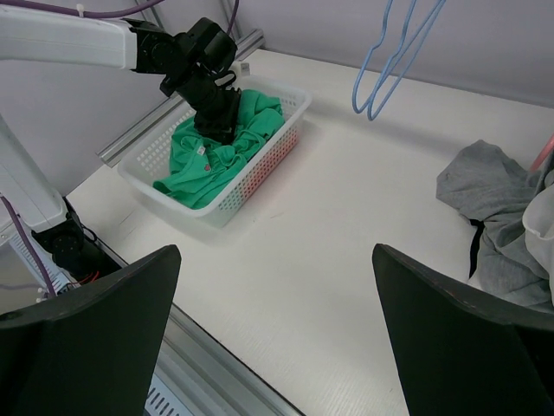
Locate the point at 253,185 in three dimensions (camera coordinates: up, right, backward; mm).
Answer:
(50, -47, -645)

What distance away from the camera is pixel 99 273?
2.072ft

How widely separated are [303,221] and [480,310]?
1.764ft

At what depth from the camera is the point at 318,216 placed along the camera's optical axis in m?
0.614

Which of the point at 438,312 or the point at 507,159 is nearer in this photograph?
the point at 438,312

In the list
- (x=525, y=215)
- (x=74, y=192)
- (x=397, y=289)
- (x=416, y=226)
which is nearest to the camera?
(x=397, y=289)

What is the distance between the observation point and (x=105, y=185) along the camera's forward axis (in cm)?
79.6

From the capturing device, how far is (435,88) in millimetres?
751

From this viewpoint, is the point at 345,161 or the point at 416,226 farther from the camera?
the point at 345,161

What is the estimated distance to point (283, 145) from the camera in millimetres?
664

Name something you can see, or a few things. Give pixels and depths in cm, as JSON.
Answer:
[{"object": "basket", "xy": [226, 209], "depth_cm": 59.9}]

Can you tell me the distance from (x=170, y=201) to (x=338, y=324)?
33.2cm

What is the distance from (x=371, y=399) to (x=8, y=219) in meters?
0.857

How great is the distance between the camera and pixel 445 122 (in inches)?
26.92

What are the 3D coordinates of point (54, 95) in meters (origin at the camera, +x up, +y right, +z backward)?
(0.259, -0.498, -0.743)

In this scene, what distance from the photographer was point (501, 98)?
2.269ft

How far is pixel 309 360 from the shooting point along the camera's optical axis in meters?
0.472

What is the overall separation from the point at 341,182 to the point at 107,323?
590 mm
